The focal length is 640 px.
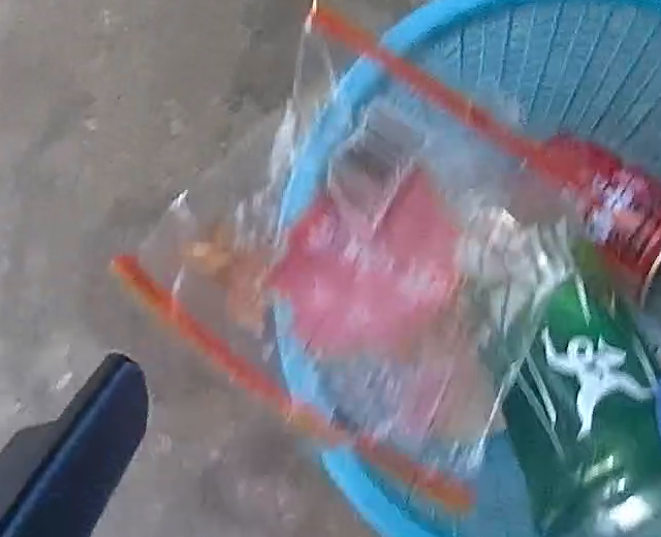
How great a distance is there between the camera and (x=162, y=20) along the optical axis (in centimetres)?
49.6

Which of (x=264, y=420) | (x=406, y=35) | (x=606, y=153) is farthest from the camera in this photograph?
(x=264, y=420)

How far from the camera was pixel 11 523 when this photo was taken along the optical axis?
0.07 m

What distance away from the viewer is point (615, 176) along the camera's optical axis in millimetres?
275

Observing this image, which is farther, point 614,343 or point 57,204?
point 57,204

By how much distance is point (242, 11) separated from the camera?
1.600 ft

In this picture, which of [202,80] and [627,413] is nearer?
[627,413]

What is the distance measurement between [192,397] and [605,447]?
0.34m

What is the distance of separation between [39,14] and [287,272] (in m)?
0.46

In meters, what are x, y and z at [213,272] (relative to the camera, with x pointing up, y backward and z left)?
(-0.002, -0.198, 0.037)

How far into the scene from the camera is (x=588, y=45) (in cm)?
26.4

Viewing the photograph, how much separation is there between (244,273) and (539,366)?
104 millimetres

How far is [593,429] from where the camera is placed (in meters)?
0.18

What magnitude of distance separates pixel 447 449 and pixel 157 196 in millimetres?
345

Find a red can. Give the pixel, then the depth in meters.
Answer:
(632,214), 0.268 meters

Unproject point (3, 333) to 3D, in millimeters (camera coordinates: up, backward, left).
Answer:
(-59, -480, 271)

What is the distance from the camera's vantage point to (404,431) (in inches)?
7.91

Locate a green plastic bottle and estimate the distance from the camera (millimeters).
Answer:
(590, 427), 185 millimeters

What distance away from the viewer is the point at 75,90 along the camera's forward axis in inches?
19.58
